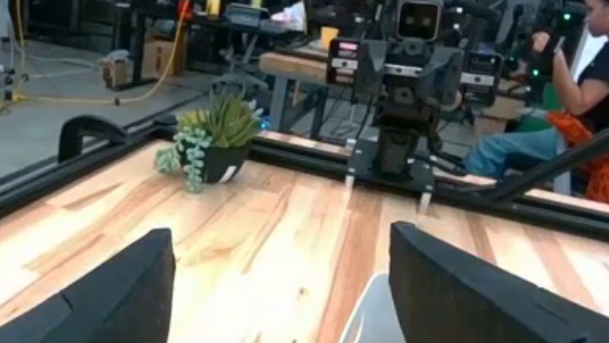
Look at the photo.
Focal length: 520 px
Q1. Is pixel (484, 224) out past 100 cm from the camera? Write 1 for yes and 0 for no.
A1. 0

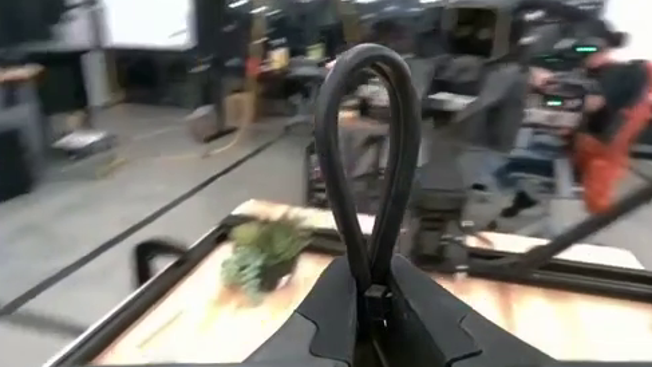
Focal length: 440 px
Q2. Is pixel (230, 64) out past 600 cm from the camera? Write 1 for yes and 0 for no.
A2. 0

